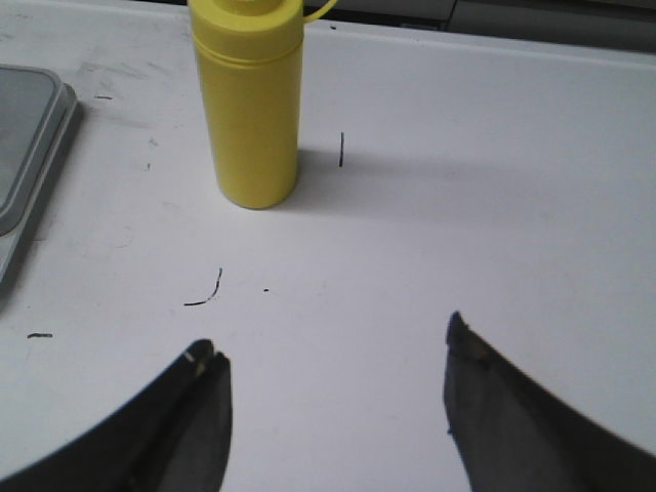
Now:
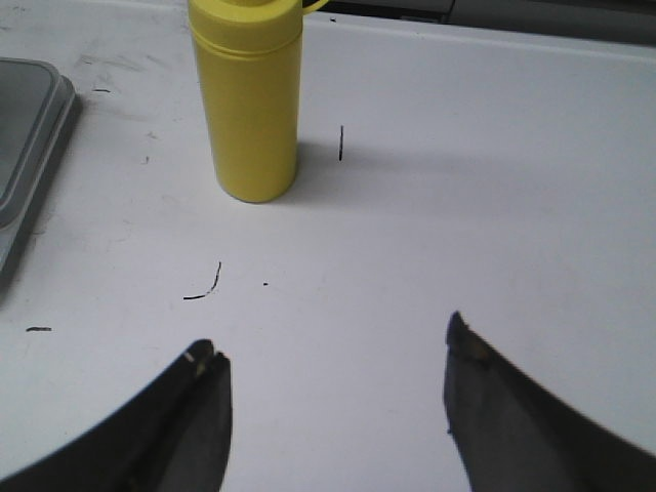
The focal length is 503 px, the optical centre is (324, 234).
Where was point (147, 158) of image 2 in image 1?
[148, 165]
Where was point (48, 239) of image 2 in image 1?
[50, 245]
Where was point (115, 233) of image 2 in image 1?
[116, 239]
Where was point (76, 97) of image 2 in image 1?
[78, 105]
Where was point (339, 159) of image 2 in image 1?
[340, 165]
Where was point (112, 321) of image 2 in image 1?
[113, 327]
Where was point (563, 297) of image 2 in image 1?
[563, 304]
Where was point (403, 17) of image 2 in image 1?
[403, 25]
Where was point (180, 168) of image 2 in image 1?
[182, 175]
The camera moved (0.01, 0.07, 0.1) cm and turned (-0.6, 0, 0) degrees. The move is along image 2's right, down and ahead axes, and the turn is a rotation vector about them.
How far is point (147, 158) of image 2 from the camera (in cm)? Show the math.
Same point in image 1: (148, 165)
Lens distortion: small
Corrected for the turn = (148, 165) rotated by (0.6, 0, 0) degrees = (148, 160)
Parallax in y = 160 - 158 = 2 px, too small to triangulate
Depth by eye ≈ 40.6 cm
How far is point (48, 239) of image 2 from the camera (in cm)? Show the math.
Same point in image 1: (50, 245)
Lens distortion: small
Corrected for the turn = (50, 245) rotated by (0.6, 0, 0) degrees = (50, 240)
Parallax in x = 50 - 48 = 2 px, too small to triangulate
Depth by eye ≈ 36.3 cm
